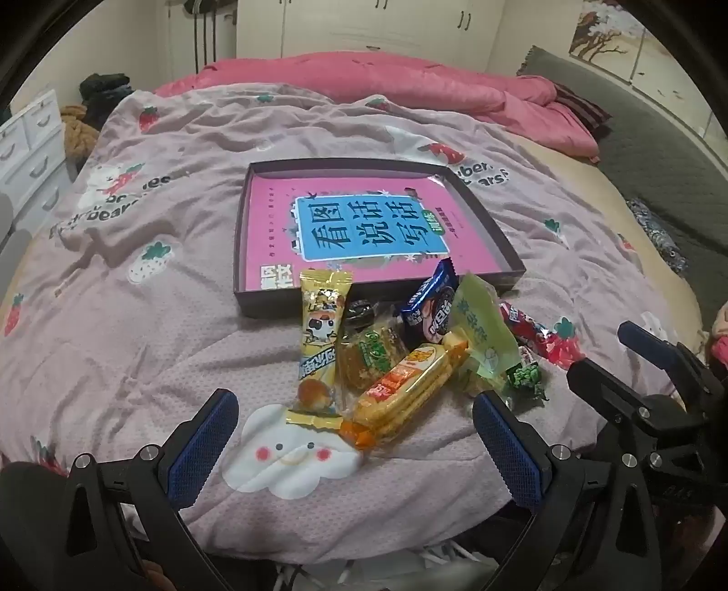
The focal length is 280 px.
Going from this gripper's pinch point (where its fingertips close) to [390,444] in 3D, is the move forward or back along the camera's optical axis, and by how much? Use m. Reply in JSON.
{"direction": "forward", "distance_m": 0.058}

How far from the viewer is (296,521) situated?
0.502 feet

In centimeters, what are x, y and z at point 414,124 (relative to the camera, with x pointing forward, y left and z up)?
(48.2, -11.6, 38.8)

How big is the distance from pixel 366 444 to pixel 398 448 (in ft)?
0.131

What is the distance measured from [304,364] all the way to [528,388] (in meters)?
0.187

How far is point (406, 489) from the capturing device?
175 millimetres

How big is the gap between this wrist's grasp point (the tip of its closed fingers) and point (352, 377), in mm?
79

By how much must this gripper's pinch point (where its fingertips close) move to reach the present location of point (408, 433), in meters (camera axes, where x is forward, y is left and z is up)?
(0.064, -0.038, -0.058)

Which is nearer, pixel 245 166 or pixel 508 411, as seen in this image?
pixel 508 411

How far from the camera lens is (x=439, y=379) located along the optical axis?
18.4cm

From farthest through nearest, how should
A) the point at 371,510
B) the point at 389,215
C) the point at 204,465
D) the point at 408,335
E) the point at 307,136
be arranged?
the point at 307,136 > the point at 389,215 > the point at 408,335 > the point at 371,510 > the point at 204,465

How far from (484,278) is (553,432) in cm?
17.0

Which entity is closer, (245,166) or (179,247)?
(179,247)

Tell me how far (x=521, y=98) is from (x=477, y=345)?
1517 millimetres

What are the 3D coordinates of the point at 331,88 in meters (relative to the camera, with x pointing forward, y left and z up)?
(0.548, 0.069, 0.568)

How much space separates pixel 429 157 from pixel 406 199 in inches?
6.10

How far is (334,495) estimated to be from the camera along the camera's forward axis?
16.6 centimetres

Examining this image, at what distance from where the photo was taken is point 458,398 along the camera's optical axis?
217mm

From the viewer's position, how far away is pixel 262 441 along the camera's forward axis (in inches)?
6.92

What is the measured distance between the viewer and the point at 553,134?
0.795m

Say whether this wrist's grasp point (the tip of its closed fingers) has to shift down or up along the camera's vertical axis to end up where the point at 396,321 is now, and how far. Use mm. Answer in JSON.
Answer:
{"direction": "up", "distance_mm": 27}

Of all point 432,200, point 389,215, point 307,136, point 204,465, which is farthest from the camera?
point 307,136

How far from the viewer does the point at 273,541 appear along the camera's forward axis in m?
0.144

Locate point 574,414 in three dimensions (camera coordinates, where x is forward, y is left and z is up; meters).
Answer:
(0.208, -0.219, -0.105)

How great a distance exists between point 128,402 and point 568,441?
1.347 ft

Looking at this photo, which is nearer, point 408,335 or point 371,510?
point 371,510

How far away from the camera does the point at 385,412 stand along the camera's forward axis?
16.7 cm
